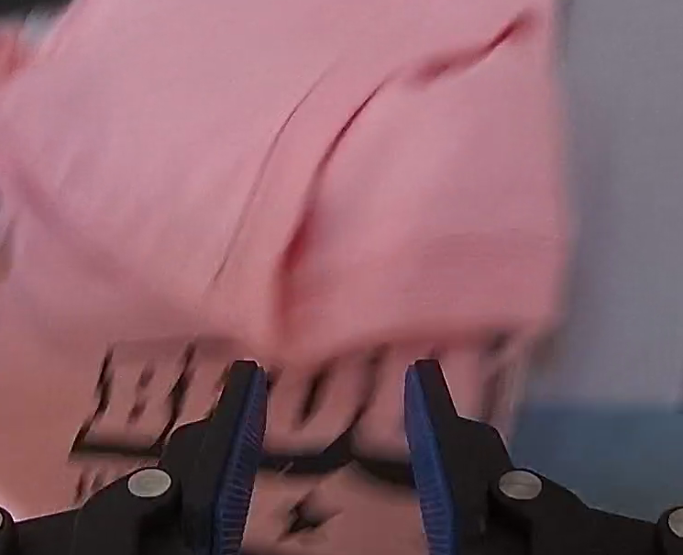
1. From pixel (523, 419), how far is pixel (135, 205), in centimeters? Reply in plain English.
It comes to 15.9 centimeters.
2. How far are pixel (491, 268) and pixel (381, 160) from each other, in centimeters? Reply in plain English.
Somewhere around 5.4 centimeters.
3. At what distance from the camera does pixel (493, 436) appear, in centimeters? Reply in plain English.
About 9.4 centimeters.
4. Which lies at a shorter distance from the camera: pixel (204, 184) or pixel (523, 419)? Reply in plain English.
Pixel (523, 419) is nearer.
5. Tell me the distance from the viewpoint to pixel (381, 160). (in centimeters) Reply in plain English.
The depth is 18.6 centimeters.
